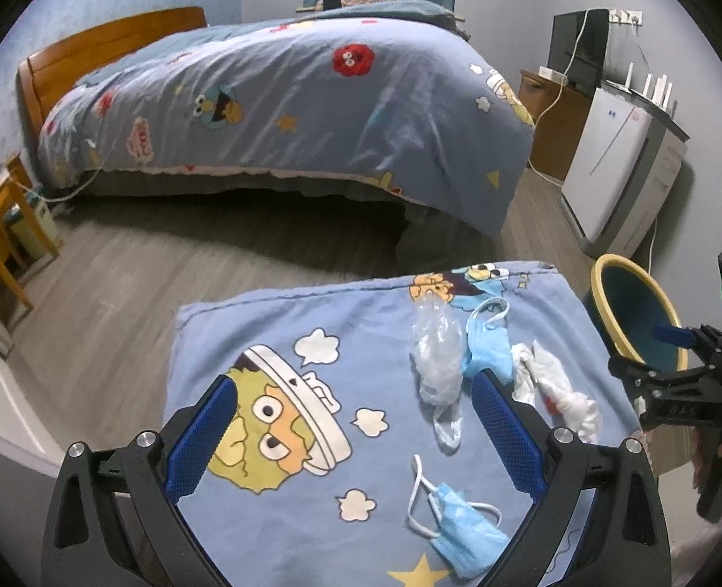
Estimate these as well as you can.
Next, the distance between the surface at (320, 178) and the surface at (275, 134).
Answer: 13.9 cm
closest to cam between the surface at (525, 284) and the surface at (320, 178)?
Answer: The surface at (525, 284)
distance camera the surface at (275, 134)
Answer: 51.8 cm
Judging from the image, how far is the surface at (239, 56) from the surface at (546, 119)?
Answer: 130.7 cm
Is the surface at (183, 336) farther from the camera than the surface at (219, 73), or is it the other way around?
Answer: The surface at (219, 73)
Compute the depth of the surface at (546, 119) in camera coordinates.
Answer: 99.1 cm
